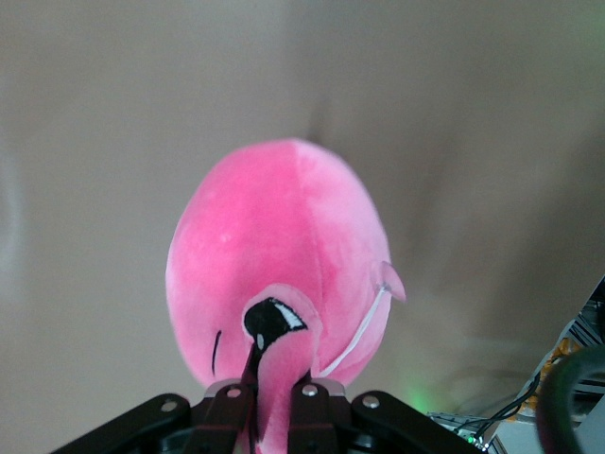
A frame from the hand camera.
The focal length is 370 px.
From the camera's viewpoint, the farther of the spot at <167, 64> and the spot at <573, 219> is the spot at <573, 219>.
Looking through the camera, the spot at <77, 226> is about 24.1 inches away.
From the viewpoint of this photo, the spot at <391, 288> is 7.6 inches away.
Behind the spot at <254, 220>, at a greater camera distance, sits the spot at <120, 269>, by 18.8 inches.
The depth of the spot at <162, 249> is 25.2 inches.
